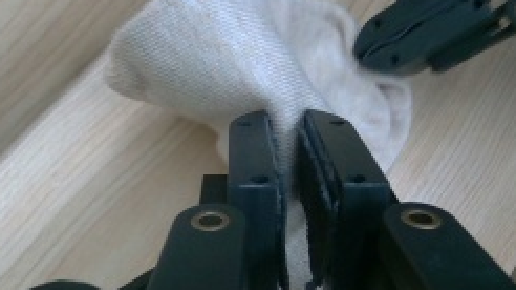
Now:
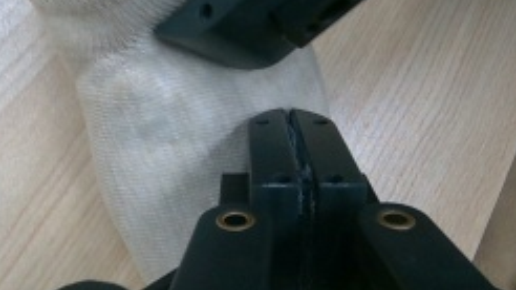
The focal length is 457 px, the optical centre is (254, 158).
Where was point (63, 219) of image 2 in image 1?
hidden
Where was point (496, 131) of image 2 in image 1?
out of view
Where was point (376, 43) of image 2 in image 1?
[435, 119]
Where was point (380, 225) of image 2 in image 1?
on the gripper
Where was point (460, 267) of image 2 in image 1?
on the gripper
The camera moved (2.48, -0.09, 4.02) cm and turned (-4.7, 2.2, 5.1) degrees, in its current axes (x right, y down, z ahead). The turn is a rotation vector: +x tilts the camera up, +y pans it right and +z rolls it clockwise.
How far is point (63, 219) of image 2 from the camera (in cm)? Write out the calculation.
Same point in image 1: hidden, so can't triangulate
Estimated depth ≈ 10.5 cm
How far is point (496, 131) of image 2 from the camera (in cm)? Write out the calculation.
Same point in image 1: out of view, so can't triangulate
Estimated depth ≈ 14.9 cm
